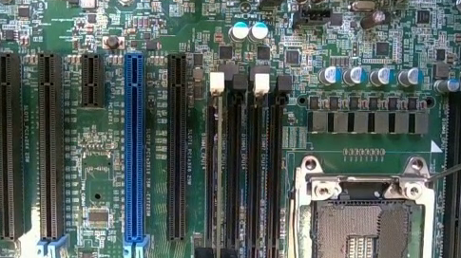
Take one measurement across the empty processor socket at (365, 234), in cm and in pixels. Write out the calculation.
Real size: about 7.7 cm
Edges: (288, 232), (433, 236)
Size in the image = sqrt((433 - 288)^2 + (236 - 232)^2) = 145 px
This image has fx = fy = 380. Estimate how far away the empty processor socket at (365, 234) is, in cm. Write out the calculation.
Depth = focal length * real size / size in the image = 380 * 7.7 / 145 = 20.2 cm
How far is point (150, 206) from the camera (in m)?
0.189
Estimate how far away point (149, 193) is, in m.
0.188
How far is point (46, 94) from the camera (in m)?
0.177
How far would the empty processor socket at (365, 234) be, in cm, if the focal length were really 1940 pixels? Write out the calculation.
Depth = focal length * real size / size in the image = 1940 * 7.7 / 145 = 103.0 cm
